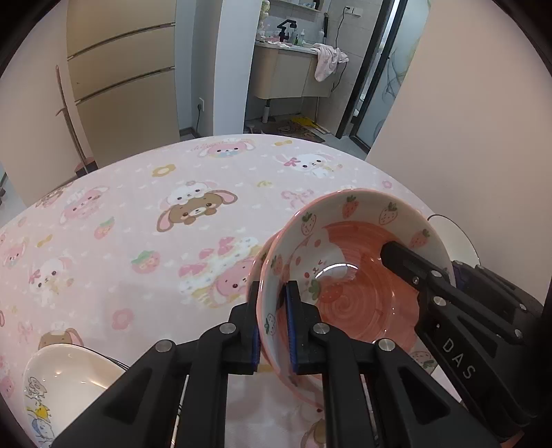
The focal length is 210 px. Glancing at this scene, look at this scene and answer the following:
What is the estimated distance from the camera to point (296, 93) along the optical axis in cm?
135.1

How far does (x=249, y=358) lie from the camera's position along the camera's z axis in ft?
0.220

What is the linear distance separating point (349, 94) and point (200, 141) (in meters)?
1.826

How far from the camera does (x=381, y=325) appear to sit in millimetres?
134

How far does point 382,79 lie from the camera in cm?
132.4

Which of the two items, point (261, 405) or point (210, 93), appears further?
point (210, 93)

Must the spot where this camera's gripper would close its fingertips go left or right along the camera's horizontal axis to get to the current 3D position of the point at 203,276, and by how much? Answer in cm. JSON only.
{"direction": "left", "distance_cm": 6.6}

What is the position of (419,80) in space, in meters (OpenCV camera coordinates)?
(0.310, -0.330, 0.287)

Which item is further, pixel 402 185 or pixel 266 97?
pixel 266 97

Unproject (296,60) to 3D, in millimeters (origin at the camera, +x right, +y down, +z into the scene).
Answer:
(138, -1161, 1076)

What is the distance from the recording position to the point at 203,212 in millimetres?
228

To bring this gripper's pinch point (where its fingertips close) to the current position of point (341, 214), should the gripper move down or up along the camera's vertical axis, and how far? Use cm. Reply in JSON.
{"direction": "up", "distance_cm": 4.6}

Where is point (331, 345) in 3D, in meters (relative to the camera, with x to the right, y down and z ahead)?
(0.020, 0.041, 0.067)

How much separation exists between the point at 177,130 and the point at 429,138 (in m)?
1.161

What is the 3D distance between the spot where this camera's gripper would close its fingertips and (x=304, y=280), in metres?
0.023

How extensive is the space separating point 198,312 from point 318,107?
2.256m

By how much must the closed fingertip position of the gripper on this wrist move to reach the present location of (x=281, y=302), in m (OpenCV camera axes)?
(0.004, 0.003, -0.018)

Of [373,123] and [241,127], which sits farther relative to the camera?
[373,123]

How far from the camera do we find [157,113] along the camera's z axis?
32.80 inches

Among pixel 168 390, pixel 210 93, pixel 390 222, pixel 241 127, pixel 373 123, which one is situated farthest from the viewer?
pixel 373 123

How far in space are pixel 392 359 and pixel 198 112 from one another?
1671 millimetres

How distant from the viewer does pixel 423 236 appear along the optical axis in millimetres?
114

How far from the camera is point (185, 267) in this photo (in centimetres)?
18.7

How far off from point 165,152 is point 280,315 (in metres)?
0.299

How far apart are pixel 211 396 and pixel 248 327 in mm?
38

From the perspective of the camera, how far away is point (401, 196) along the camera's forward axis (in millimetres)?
316

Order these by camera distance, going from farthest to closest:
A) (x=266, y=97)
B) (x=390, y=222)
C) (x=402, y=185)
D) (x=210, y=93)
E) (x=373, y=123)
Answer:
(x=373, y=123), (x=266, y=97), (x=210, y=93), (x=402, y=185), (x=390, y=222)
